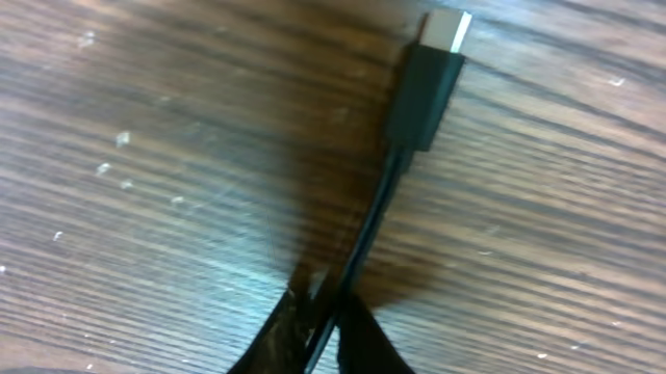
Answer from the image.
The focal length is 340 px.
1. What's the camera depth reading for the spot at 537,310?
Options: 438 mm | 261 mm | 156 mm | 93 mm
93 mm
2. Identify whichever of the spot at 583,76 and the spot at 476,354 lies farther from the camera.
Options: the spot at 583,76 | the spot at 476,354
the spot at 476,354
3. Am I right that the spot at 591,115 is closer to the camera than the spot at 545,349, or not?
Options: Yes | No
Yes
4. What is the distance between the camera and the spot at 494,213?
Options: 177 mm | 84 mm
84 mm
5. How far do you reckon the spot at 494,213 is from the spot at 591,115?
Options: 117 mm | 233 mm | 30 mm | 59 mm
30 mm
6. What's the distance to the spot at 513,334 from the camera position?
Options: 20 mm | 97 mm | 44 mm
97 mm
